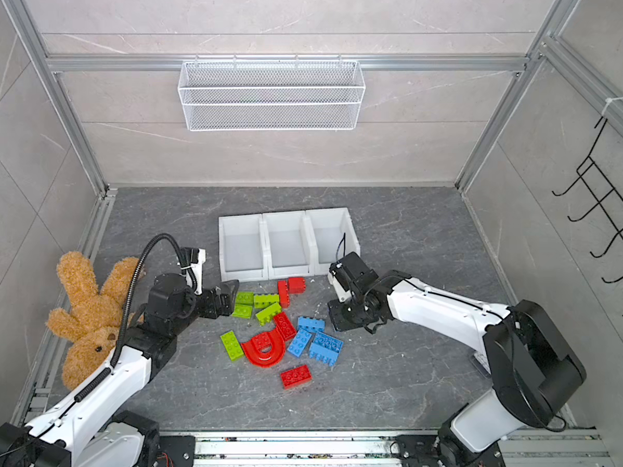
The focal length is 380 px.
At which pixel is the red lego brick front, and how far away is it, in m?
(299, 374), 0.835 m
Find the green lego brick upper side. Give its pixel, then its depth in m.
(258, 301), 0.944 m
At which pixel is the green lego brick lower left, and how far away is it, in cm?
(243, 311), 94.5 cm
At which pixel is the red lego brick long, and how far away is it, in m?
(283, 291), 0.965 m
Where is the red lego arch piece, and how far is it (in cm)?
(265, 351), 88.7 cm
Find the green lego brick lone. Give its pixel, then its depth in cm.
(232, 346), 87.6 cm
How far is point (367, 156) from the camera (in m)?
1.189
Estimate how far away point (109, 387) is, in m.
0.516
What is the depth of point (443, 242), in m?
1.100
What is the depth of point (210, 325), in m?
0.934
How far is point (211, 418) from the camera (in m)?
0.799
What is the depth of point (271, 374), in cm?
85.7
